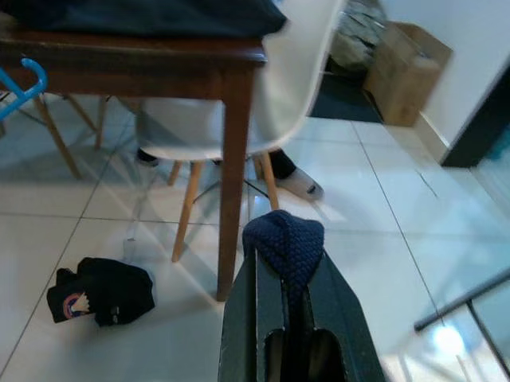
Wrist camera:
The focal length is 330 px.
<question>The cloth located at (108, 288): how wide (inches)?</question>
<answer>6.8 inches</answer>
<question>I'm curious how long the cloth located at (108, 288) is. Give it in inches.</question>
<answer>10.6 inches</answer>
